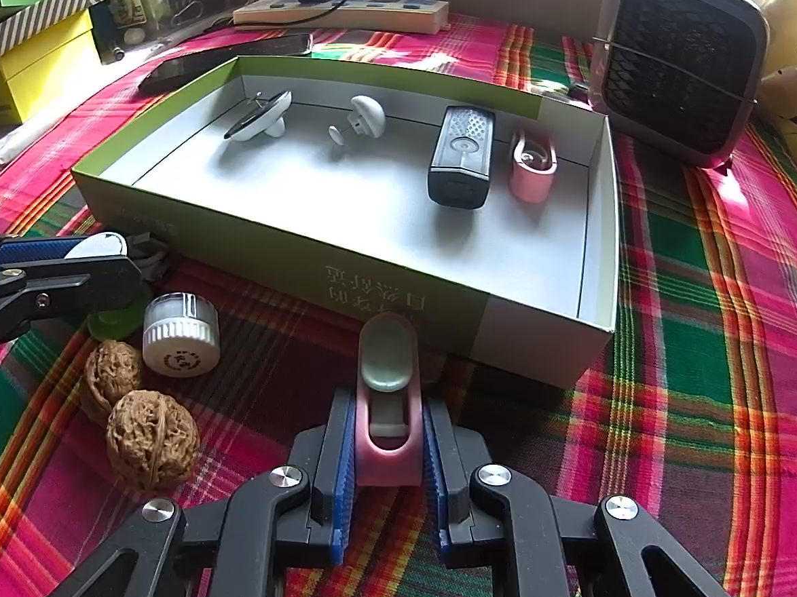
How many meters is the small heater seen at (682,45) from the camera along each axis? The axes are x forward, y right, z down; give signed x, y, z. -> (0.173, 0.183, -0.150)
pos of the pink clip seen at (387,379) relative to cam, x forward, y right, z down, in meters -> (0.111, 0.001, 0.024)
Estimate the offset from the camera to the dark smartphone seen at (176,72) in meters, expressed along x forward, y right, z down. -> (0.305, -0.185, -0.196)
